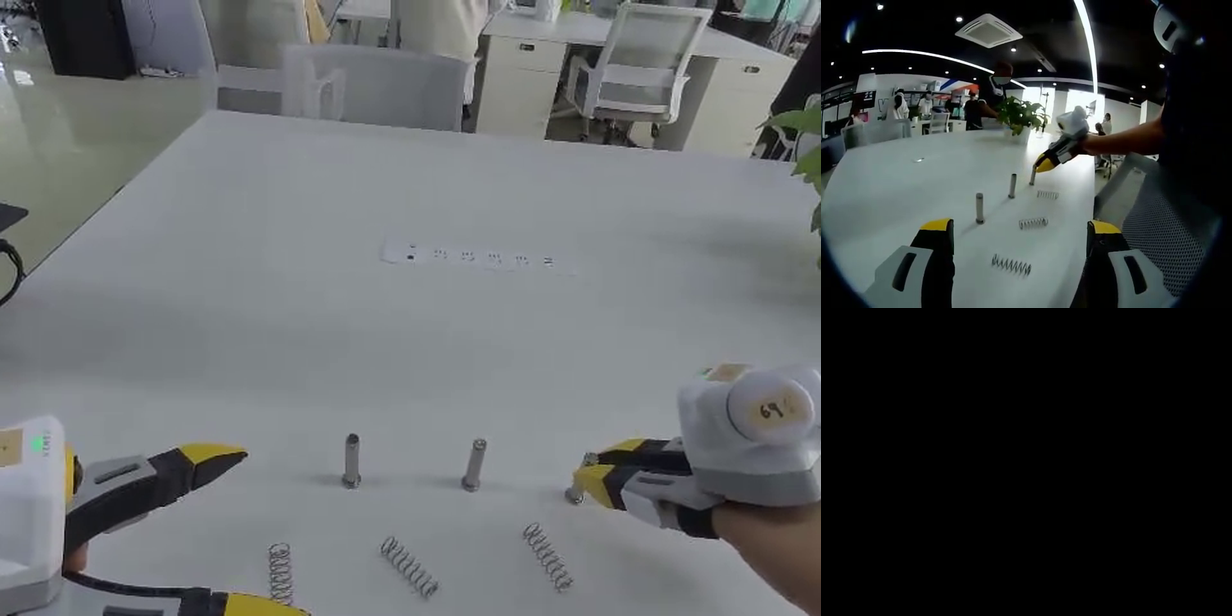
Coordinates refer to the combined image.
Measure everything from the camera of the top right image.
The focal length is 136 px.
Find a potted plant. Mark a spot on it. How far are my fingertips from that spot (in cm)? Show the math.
Where the fingertips would meet: pixel (1027, 222), depth ≈ 11.6 cm
Potted plant: pixel (1019, 115), depth ≈ 85.3 cm
Forward = object depth − fingertip depth = 85.3 − 11.6 = 73.7 cm
Right of the fingertips ≈ -3.4 cm
Down from the fingertips ≈ -34.1 cm
Total distance = √(forward² + right² + down²) = √(73.7² + (-3.4)² + (-34.1)²) = 81.3 cm
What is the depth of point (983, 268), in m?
0.130
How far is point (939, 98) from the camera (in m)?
3.648
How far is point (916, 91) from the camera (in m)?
2.802
